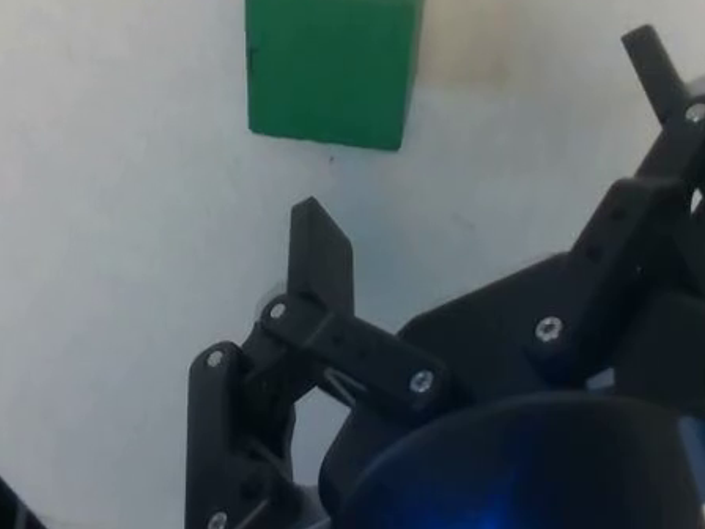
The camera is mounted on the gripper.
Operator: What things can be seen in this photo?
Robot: a green block, a black gripper, a white surface
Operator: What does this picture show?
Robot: A black robot gripper with its fingers open is over a white surface, with a green block in front of it.
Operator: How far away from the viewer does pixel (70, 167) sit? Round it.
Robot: 0.38 meters.
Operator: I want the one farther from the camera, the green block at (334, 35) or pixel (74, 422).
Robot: Pixel (74, 422).
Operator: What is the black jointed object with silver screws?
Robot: a robot gripper
